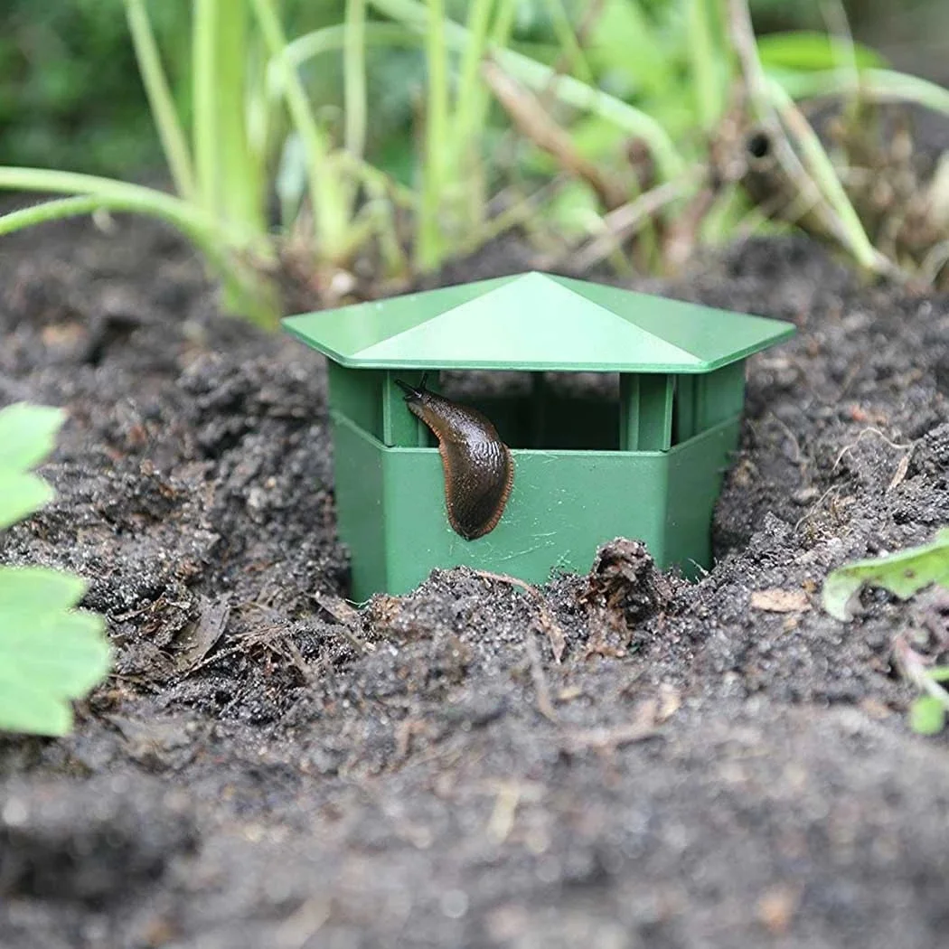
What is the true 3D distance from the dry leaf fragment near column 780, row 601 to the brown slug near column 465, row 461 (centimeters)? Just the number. 9.2
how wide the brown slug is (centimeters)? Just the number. 1.8
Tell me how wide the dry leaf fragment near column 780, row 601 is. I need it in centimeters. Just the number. 0.6
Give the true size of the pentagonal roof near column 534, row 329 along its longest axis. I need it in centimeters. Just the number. 13.7
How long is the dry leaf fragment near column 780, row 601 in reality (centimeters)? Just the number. 1.4
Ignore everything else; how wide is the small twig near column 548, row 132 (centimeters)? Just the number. 1.1
